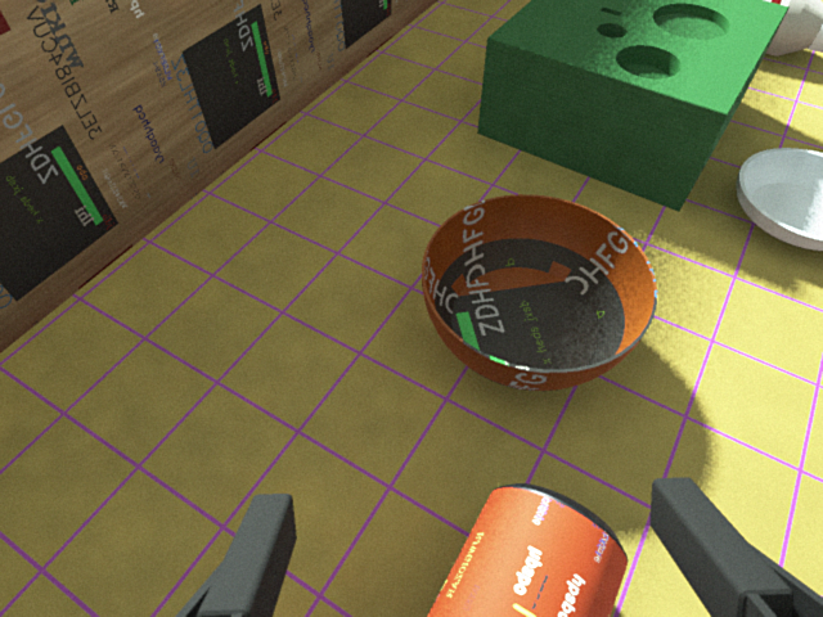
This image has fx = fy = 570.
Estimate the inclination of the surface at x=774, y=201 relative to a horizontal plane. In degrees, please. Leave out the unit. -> 0
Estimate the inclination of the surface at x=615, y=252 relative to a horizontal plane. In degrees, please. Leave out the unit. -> 78
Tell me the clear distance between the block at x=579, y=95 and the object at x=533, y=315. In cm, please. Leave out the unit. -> 8.2
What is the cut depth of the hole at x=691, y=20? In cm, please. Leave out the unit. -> 0.7
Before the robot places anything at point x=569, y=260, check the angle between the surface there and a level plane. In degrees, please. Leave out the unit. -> 58
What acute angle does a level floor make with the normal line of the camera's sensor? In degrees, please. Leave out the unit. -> 53
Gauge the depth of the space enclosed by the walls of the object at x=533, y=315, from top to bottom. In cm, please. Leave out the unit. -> 3.9
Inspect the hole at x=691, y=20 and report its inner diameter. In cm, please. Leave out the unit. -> 4.7
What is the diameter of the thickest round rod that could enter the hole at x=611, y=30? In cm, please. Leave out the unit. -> 1.8
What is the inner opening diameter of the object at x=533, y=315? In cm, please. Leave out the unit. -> 10.4
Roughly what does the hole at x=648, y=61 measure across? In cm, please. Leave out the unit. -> 3.7
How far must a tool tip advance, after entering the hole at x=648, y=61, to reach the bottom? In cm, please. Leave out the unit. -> 1.2
